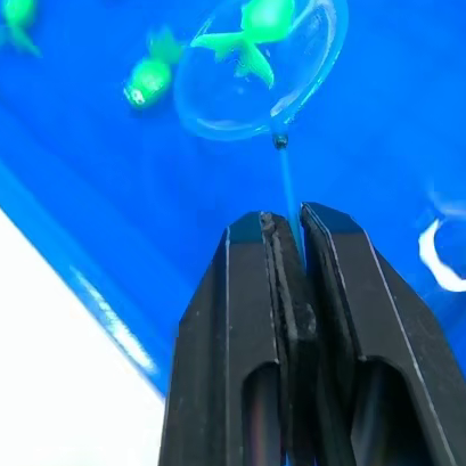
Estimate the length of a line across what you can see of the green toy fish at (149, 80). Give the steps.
Physical span ≈ 3.8 cm
Edge pixels: (137, 107), (172, 35)
Apparent span = √((172 - 137)² + (107 - 35)²) = 80 px
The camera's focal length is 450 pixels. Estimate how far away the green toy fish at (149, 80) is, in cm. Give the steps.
Distance from the camera = focal length · physical span / apparent span = 450 · 3.8 / 80 = 21.4 cm
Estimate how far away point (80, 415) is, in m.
0.19
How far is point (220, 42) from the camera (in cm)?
18.9
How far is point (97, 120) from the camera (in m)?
0.21
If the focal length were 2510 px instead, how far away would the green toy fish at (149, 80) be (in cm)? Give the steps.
Distance from the camera = focal length · physical span / apparent span = 2510 · 3.8 / 80 = 119.2 cm
